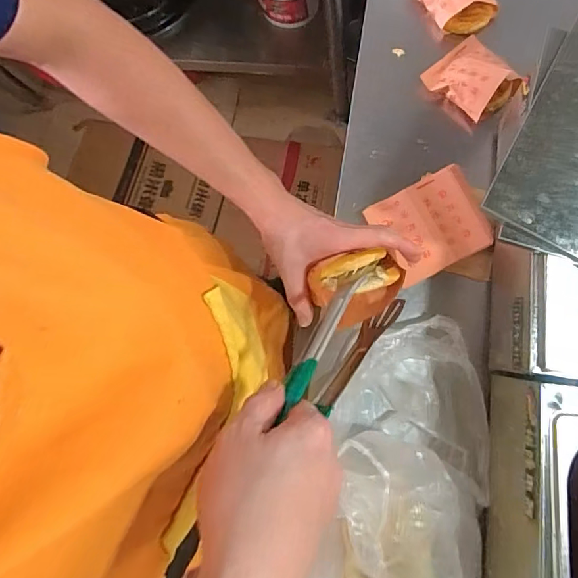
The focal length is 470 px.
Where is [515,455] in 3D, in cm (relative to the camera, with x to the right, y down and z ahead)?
(24.5, 17.3, 50.7)

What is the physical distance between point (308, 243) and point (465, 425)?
307mm

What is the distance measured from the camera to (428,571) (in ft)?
1.64

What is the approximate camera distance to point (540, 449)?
0.42 metres

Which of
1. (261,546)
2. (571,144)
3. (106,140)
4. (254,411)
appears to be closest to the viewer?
(261,546)

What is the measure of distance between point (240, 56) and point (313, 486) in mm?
1192

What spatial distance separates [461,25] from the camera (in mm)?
620

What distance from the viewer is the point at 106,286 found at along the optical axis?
0.914 feet

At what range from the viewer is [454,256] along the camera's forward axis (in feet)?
1.94

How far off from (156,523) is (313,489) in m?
0.12

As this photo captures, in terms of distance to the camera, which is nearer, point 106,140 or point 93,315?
point 93,315

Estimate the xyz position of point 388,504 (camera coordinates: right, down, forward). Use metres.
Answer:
(0.101, 0.199, 0.488)

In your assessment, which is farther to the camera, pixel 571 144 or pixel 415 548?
pixel 415 548

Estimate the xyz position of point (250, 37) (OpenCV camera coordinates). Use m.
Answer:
(-0.105, -0.676, 1.181)

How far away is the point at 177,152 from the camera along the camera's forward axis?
1.476 ft

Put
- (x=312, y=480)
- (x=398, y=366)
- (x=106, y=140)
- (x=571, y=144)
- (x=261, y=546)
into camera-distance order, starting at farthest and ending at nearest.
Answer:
1. (x=106, y=140)
2. (x=398, y=366)
3. (x=571, y=144)
4. (x=312, y=480)
5. (x=261, y=546)

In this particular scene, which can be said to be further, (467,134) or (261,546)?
(467,134)

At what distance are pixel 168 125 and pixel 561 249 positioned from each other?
1.238ft

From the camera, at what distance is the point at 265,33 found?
1165 mm

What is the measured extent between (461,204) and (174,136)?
1.223 feet

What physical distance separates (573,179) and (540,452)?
25.1 centimetres

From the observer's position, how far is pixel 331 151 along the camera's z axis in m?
1.43

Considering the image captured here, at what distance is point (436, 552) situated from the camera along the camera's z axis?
1.634 feet
